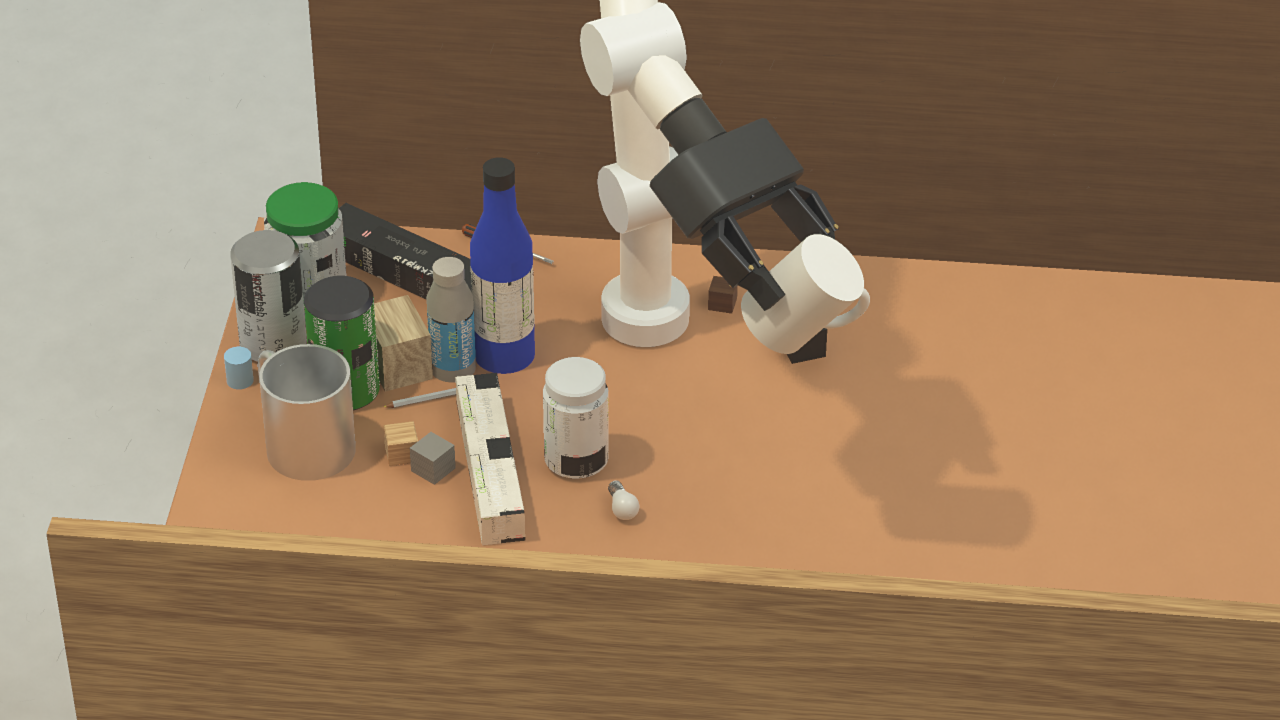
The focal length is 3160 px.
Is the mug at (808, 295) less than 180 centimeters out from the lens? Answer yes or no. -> No.
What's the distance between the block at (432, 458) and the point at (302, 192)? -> 32 centimeters.
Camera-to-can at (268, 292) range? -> 303 centimeters.
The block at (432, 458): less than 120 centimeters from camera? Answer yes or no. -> No.
